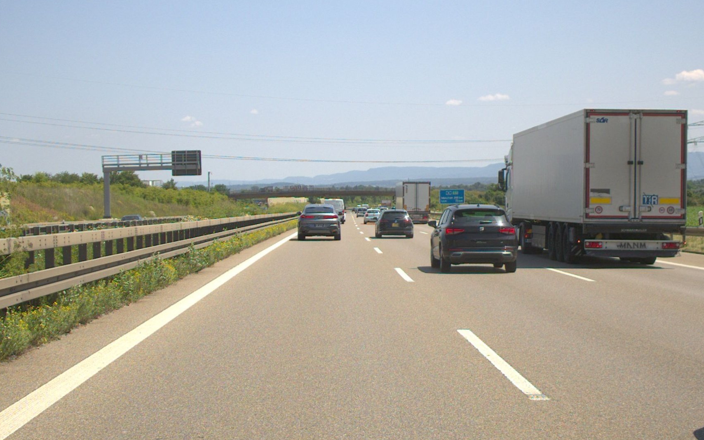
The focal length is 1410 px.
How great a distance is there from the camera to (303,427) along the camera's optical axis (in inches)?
388

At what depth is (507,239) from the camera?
3075cm

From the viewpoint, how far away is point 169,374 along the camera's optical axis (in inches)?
509

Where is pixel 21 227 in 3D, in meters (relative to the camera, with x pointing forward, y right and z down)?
(16.31, -3.83, 0.08)

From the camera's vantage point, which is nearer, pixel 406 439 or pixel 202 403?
pixel 406 439

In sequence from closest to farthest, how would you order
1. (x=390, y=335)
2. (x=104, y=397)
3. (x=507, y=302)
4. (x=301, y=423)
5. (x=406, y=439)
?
(x=406, y=439) → (x=301, y=423) → (x=104, y=397) → (x=390, y=335) → (x=507, y=302)

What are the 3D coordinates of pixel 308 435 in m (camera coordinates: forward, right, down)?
(9.64, -0.30, 1.46)

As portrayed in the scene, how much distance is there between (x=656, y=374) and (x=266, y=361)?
3.79m

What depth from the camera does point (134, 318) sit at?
19.2 meters

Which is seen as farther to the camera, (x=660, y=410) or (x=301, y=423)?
(x=660, y=410)

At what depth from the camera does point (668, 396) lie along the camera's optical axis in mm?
11519

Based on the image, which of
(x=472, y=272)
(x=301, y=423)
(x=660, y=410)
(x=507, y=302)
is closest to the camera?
(x=301, y=423)

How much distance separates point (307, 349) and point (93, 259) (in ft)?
26.4

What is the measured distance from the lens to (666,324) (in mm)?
18593

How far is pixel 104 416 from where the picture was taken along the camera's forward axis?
1034 centimetres

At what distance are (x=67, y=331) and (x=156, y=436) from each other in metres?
6.84

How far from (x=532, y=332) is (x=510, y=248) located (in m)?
13.7

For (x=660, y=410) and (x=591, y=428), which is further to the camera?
(x=660, y=410)

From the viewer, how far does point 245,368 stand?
13.5 m

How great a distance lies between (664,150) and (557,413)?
24834 millimetres

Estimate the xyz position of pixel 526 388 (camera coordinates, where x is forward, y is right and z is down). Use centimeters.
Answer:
(1200, 148, 142)

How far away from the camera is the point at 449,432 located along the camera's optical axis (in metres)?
9.66

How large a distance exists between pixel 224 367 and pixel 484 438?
180 inches
